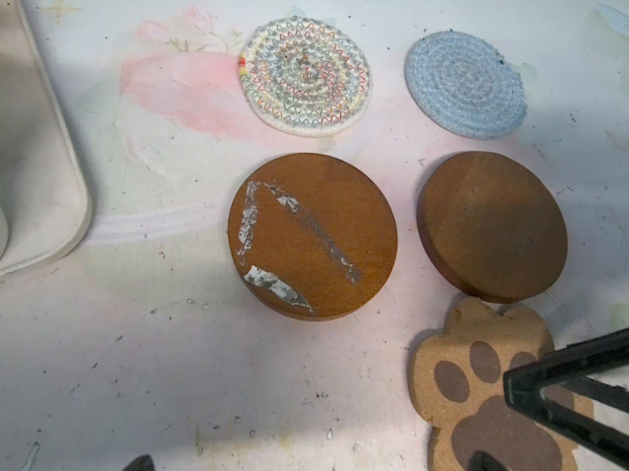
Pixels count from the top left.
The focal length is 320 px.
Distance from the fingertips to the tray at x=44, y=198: 8 in.
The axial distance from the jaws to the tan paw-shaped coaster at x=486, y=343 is 4 in.
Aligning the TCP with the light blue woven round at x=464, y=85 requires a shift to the right.
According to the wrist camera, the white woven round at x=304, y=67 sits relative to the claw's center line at 5 in up.
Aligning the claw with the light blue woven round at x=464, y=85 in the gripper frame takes 5 in to the right and 4 in up.
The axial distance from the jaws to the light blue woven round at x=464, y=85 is 10 in.
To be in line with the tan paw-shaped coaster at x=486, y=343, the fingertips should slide 4 in to the right.
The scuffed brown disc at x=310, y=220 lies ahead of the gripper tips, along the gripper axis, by 5 in.
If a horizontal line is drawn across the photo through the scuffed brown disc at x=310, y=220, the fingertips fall below it.
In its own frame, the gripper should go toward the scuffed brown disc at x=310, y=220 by 0 in to the right and 1 in up.
